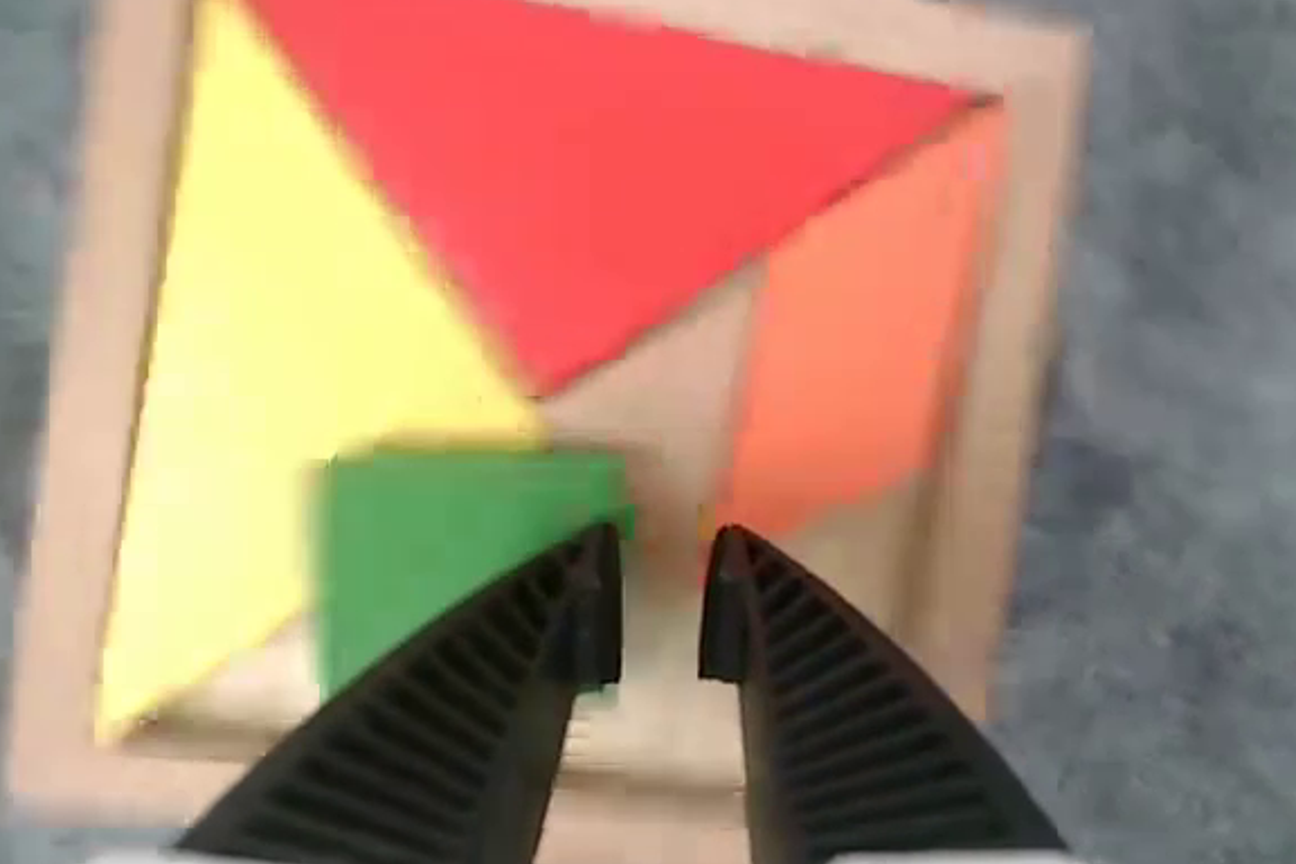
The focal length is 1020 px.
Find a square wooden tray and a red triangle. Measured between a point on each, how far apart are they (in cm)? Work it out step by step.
Square wooden tray: pixel (1022, 376), depth ≈ 13.8 cm
Red triangle: pixel (592, 127), depth ≈ 13.2 cm
Gap in the image plane ≈ 6.6 cm
Depth gap = 13.8 - 13.2 = 0.6 cm
Total distance = sqrt(gap in the image plane^2 + depth gap^2) = sqrt(6.6^2 + 0.6^2) = 6.6 cm
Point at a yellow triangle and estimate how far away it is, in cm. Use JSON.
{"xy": [280, 327], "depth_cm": 13.1}
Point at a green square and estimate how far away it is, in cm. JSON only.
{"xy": [437, 541], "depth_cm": 12.9}
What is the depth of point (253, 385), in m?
0.131
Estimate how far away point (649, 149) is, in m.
0.132
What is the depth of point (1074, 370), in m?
0.146
